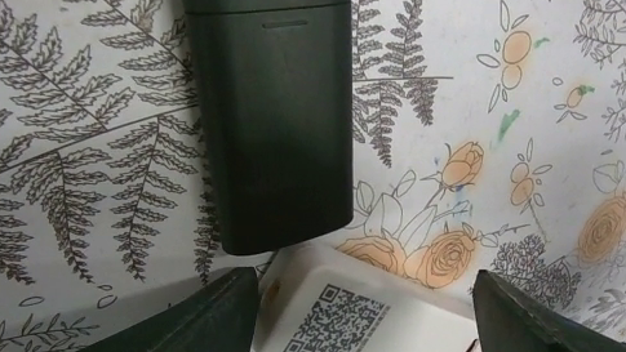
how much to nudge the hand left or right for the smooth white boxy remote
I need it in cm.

left: 0.8

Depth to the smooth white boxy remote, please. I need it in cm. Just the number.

15.3

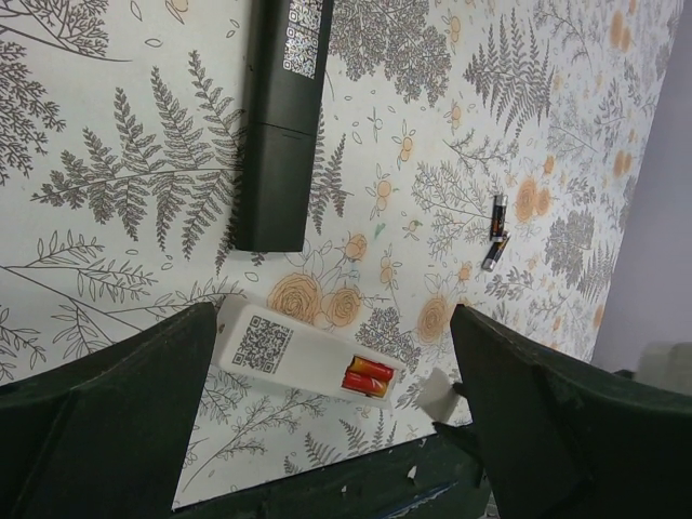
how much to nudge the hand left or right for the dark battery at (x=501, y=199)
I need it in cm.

right: 14.7

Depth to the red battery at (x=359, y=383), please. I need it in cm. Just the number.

27.2

